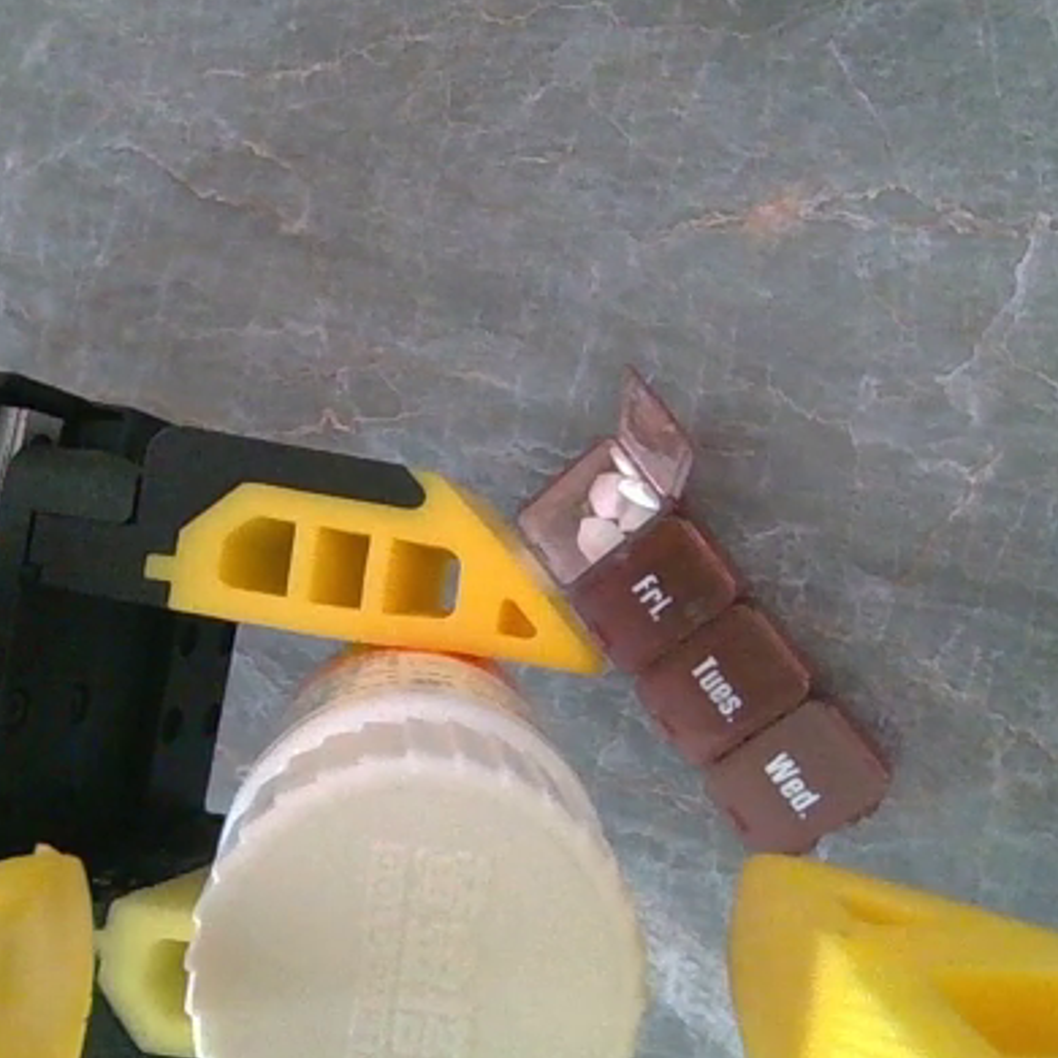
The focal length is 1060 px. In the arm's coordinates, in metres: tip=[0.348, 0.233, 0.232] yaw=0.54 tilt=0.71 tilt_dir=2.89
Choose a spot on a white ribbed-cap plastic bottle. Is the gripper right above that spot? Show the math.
White ribbed-cap plastic bottle: at (416, 961)
Where the gripper would land: (411, 905)
Gap right in the image ≈ 0.002 m
Gap up in the image ≈ -0.004 m
Image right, in the arm's axes = (cos(yaw), sin(yaw)) = (cos(0.54), sin(0.54)) = (0.858, 0.514)
Image up, in the arm's axes = (-sin(yaw), cos(yaw)) = (-0.514, 0.858)
Move = gap right × image right + gap up × image up = 0.002 × (0.858, 0.514) + (-0.004) × (-0.514, 0.858) = (0.004, -0.002) m
Target = tip + move = (0.348, 0.233) + (0.004, -0.002) = (0.352, 0.231) m
Distance to move = √(0.004² + (-0.002)²) = 0.004 m
Lined up (within 0.02 m)? 0.004 < 0.02, so yes
